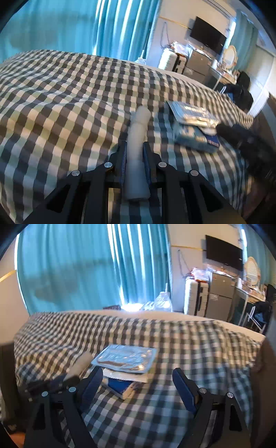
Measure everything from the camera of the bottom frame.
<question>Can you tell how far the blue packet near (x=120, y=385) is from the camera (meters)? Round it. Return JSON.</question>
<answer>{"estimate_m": 0.13}</answer>
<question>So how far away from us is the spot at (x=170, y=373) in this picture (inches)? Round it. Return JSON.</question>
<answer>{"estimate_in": 6}</answer>
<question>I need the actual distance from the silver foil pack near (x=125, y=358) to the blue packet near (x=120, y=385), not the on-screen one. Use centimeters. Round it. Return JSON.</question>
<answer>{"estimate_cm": 4}</answer>
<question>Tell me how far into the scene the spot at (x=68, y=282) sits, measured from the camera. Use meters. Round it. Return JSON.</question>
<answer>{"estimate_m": 0.76}</answer>
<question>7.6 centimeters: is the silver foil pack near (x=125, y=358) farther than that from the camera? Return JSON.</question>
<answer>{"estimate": true}</answer>
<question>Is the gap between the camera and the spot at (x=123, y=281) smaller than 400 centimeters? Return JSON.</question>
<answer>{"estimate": true}</answer>
